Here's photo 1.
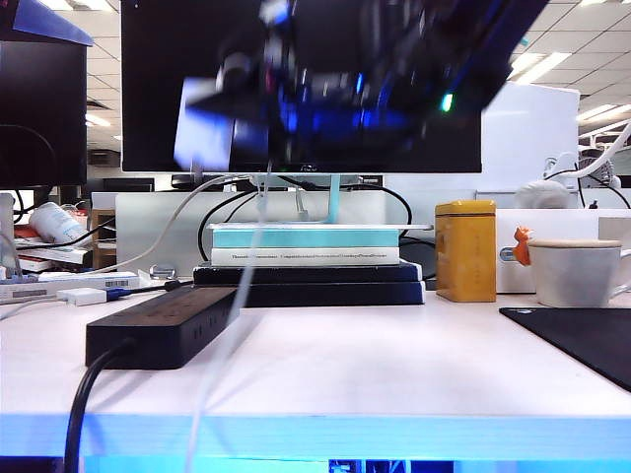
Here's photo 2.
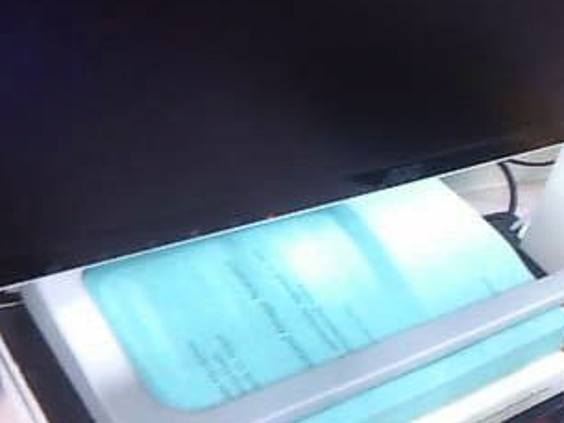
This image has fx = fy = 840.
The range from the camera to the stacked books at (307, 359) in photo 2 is 16.2 inches.
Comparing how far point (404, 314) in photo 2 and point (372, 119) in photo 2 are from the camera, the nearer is point (372, 119) in photo 2.
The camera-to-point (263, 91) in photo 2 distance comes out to 12.5 inches.
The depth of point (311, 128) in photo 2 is 13.6 inches.
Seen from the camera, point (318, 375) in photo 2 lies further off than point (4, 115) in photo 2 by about 5.2 inches.
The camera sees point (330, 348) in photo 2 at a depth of 16.5 inches.
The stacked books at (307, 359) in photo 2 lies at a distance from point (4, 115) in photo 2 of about 7.8 inches.
